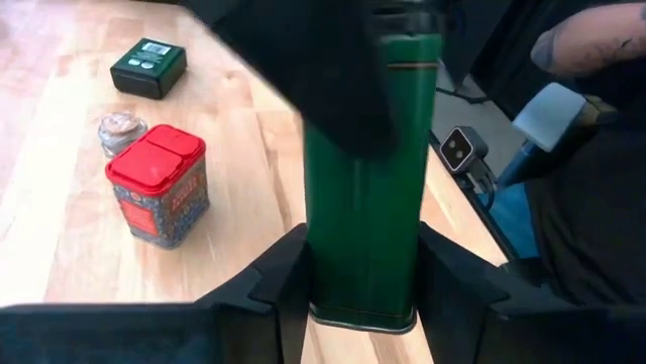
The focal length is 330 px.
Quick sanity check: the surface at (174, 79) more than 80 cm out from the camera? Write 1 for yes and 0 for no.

0

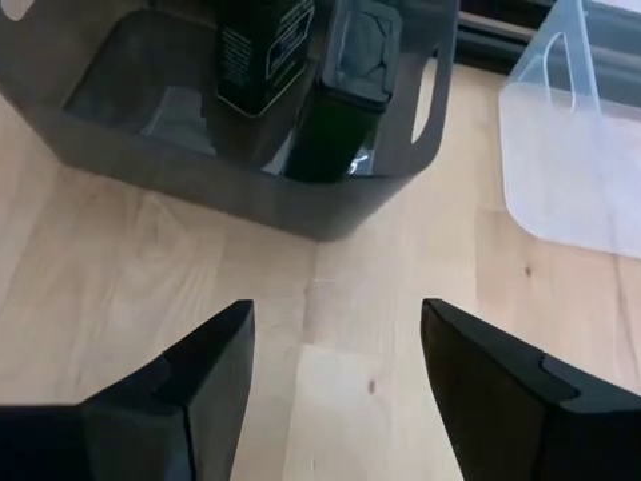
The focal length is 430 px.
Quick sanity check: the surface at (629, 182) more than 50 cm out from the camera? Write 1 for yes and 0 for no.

0

